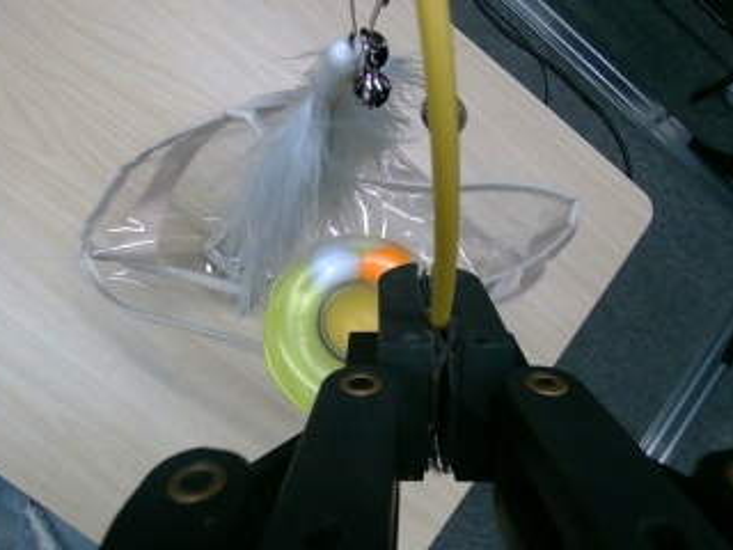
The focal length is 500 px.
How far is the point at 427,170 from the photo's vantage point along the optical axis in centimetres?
50.3

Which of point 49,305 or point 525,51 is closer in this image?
point 49,305

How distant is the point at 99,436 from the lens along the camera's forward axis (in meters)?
0.45

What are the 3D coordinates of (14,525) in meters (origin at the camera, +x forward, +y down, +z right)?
(0.456, 0.227, -0.317)

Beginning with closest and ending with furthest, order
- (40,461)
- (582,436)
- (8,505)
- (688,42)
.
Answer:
1. (582,436)
2. (40,461)
3. (8,505)
4. (688,42)

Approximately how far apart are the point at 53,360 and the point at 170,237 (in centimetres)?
14.8

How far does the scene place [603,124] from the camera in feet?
4.05

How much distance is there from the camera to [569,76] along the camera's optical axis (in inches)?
48.43

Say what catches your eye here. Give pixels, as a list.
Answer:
- orange ball (388,260)

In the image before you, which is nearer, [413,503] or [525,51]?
[413,503]

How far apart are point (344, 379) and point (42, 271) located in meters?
0.47

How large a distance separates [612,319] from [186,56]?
3.629 ft

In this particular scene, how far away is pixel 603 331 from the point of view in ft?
3.92

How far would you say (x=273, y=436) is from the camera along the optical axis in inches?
18.26

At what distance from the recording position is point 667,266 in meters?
1.23

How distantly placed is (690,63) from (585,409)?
5.171ft

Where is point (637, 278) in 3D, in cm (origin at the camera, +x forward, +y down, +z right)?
(121.6, 0.9, 67.7)

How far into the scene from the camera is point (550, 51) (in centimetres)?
122.7
